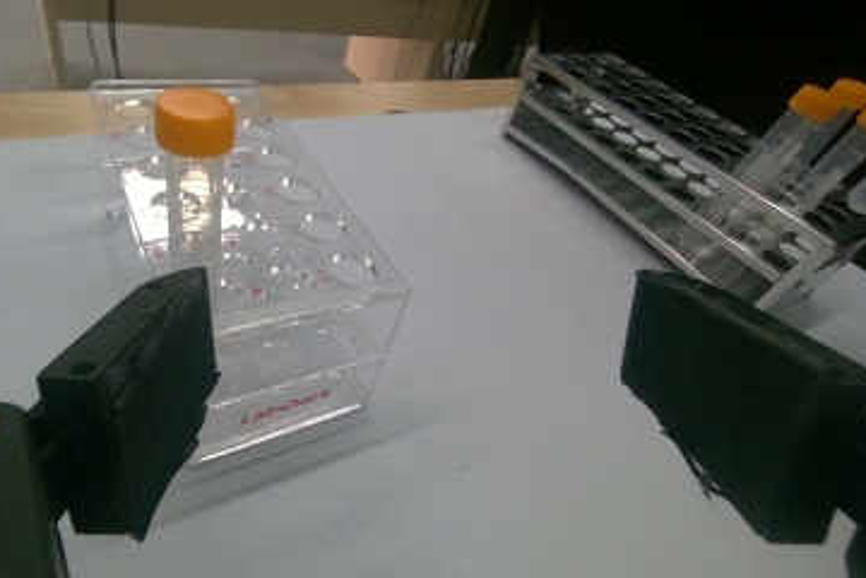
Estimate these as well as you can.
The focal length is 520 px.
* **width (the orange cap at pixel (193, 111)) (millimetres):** 20
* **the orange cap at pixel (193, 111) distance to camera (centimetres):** 13.5
